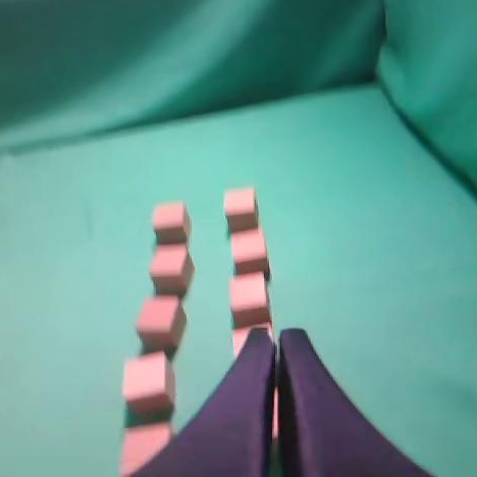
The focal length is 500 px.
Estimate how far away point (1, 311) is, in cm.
46.7
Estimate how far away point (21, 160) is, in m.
0.693
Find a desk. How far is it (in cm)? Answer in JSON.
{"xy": [377, 253], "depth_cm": 47.0}
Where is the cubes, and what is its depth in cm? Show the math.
Pixel: (161, 320)
Endpoints: (138, 324), (184, 324)
Size in the image = 184 - 138 = 46 px
Physical size: about 3.8 cm
Depth = focal length * physical size / size in the image = 500 * 3.8 / 46 = 41.3 cm
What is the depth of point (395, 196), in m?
0.528
